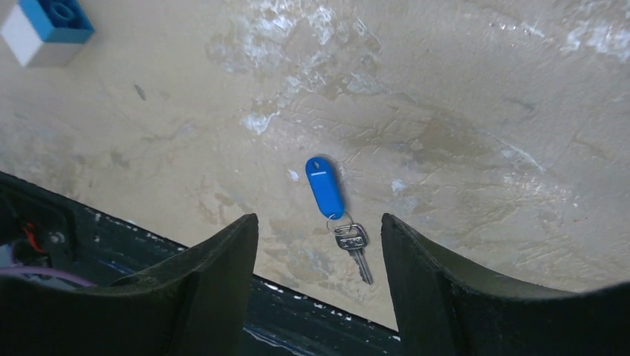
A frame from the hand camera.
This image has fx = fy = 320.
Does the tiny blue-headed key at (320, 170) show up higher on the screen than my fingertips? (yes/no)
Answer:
Yes
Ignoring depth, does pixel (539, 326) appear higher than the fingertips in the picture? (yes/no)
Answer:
No
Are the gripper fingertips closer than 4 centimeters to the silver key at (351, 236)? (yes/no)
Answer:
No
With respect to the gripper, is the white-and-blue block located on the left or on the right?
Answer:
left
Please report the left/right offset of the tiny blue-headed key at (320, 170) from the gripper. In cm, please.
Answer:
right by 0.2
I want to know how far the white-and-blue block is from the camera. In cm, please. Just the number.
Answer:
23.8
